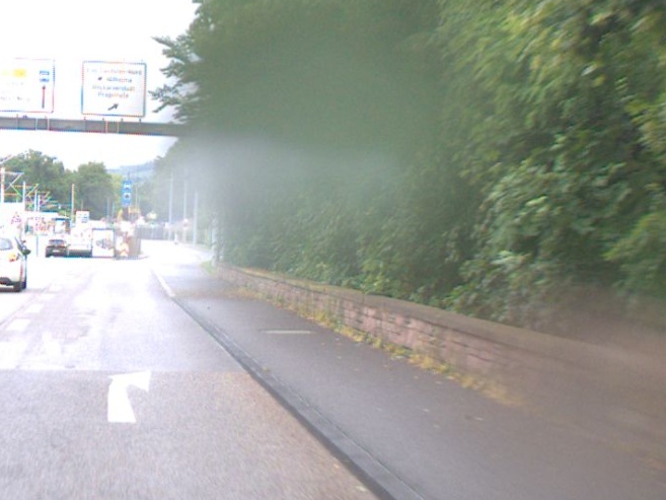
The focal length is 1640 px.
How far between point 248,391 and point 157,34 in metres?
39.5

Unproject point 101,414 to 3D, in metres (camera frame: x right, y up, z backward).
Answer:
(-1.96, -1.34, -13.82)

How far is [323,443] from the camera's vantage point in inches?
483

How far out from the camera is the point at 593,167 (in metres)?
16.9

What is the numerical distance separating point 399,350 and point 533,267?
3.80 metres

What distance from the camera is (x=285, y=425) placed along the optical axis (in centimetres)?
1330

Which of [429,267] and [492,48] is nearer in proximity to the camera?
[492,48]

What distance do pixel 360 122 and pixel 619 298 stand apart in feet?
35.1

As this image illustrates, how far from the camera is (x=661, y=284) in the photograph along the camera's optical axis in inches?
612

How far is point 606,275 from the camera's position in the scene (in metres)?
17.4

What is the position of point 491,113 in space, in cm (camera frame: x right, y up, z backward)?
(180, 151, -1924)

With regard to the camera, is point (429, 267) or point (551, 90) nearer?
point (551, 90)

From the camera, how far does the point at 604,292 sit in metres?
17.1

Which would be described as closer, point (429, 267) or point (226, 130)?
point (429, 267)

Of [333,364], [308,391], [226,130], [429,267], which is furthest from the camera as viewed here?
[226,130]

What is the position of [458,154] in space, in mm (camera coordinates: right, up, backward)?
(1481, 1088, -19834)

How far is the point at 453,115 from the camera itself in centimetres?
2042

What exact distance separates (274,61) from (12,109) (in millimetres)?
40433

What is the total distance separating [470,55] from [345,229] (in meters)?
11.3

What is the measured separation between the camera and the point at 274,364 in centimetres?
1818

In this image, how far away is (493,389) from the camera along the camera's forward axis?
15.6 m

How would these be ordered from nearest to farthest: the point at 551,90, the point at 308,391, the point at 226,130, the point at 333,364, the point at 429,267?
the point at 308,391
the point at 551,90
the point at 333,364
the point at 429,267
the point at 226,130

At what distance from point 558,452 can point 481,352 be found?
524cm
